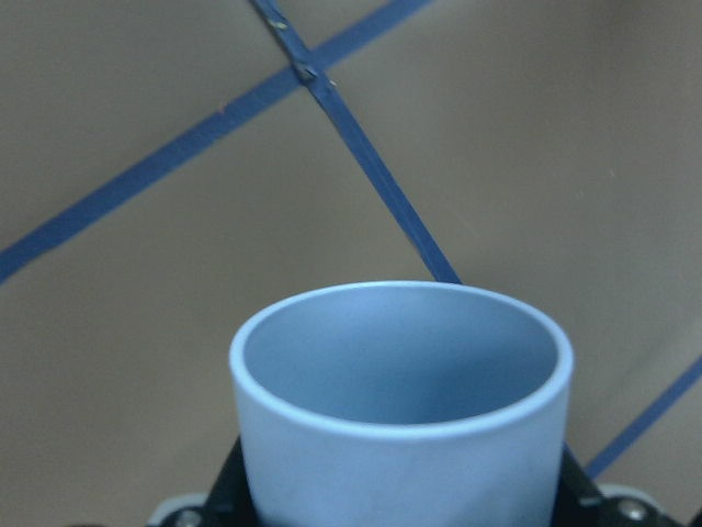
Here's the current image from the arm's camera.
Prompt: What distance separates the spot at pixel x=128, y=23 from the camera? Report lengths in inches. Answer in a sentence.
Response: The spot at pixel x=128, y=23 is at a depth of 7.9 in.

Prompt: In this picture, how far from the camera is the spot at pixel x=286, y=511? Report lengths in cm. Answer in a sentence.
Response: Measured from the camera, the spot at pixel x=286, y=511 is 11.1 cm away.

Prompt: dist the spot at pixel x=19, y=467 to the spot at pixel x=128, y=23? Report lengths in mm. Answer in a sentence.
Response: A string stretched from the spot at pixel x=19, y=467 to the spot at pixel x=128, y=23 would measure 180 mm.

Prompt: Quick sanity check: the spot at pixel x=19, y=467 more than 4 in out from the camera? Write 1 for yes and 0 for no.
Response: 1

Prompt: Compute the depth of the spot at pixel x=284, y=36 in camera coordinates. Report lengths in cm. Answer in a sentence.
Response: Looking through the camera, the spot at pixel x=284, y=36 is about 21.5 cm away.

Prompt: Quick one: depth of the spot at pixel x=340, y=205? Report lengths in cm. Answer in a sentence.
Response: Seen from the camera, the spot at pixel x=340, y=205 lies at a depth of 22.6 cm.

